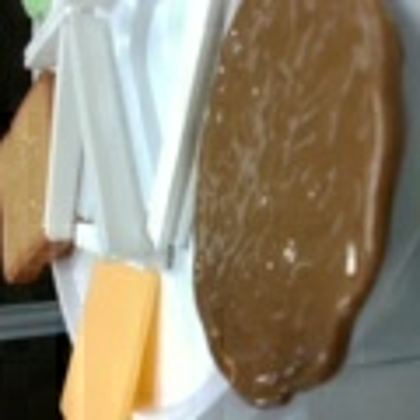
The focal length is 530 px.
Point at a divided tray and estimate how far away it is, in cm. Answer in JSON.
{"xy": [180, 131], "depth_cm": 11.7}
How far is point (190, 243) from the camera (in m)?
0.134
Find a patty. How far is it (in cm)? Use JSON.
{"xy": [299, 201], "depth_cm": 7.1}
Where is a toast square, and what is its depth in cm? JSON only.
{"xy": [22, 187], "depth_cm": 25.9}
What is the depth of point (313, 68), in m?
0.071
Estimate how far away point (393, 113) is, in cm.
5.5
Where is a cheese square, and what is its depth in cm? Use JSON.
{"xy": [110, 341], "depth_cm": 17.1}
